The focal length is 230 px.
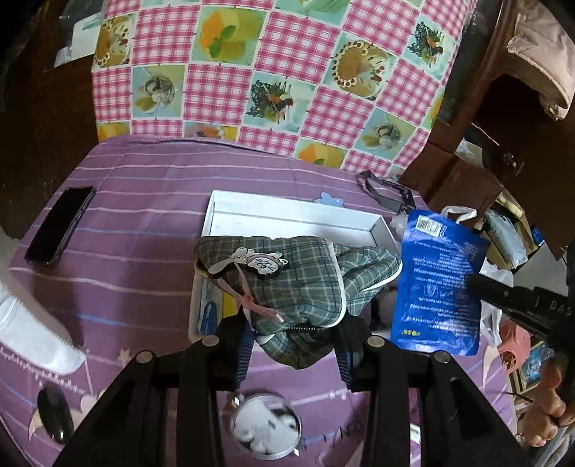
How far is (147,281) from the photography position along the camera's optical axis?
8.67 inches

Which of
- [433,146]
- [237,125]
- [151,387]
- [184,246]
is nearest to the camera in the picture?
[151,387]

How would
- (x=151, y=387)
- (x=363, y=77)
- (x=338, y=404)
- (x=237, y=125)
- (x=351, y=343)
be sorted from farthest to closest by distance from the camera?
1. (x=237, y=125)
2. (x=363, y=77)
3. (x=338, y=404)
4. (x=351, y=343)
5. (x=151, y=387)

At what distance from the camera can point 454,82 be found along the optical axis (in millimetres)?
343

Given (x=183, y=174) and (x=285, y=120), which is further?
(x=285, y=120)

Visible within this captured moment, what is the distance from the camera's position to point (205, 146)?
42.8 centimetres

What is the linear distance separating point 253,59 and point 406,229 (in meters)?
0.37

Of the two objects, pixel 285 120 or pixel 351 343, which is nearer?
pixel 351 343

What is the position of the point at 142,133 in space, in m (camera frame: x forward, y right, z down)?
(0.389, -0.316, -0.219)

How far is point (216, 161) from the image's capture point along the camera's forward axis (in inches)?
16.09

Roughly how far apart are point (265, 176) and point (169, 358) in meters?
0.38

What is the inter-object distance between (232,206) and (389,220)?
300 millimetres

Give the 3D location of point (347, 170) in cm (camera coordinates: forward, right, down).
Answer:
(52.7, 14.4, -15.4)

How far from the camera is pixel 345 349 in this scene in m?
0.07

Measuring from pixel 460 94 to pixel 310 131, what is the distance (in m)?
0.42

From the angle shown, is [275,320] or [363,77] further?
[363,77]

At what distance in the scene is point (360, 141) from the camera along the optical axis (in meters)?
0.47

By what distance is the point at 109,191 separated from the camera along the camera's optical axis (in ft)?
0.95

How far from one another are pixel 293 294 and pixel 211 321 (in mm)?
150

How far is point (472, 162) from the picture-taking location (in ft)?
1.76

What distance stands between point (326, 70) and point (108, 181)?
0.44m

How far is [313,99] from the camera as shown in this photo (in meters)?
0.39

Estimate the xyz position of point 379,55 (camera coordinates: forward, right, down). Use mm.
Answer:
(302, 167, -332)
